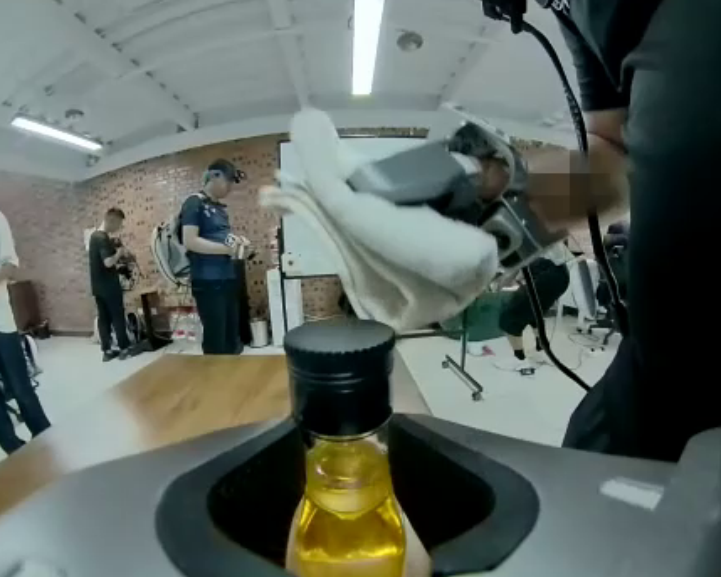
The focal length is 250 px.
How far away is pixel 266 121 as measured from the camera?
8.793 ft

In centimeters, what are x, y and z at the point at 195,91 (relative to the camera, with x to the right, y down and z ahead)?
(-180.8, -222.3, 210.1)

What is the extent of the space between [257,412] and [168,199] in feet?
11.374

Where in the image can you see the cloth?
(382, 238)

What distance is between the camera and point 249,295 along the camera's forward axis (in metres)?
2.879

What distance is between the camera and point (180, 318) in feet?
8.037

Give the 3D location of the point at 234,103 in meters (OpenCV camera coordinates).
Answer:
(-1.517, -2.287, 2.512)

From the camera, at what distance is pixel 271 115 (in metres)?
2.685

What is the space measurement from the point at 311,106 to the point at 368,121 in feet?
2.355

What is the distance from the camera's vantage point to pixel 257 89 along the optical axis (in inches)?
92.59

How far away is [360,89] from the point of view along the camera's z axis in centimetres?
202.0

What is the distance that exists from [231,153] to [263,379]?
3.212m

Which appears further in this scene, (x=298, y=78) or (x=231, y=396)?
(x=298, y=78)

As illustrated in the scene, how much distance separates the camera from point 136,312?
8.347ft

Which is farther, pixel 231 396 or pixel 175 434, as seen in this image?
pixel 231 396

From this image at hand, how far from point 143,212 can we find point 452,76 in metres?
4.120

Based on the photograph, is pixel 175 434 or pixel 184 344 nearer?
pixel 175 434

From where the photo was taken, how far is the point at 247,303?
9.265ft

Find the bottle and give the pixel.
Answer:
(348,542)
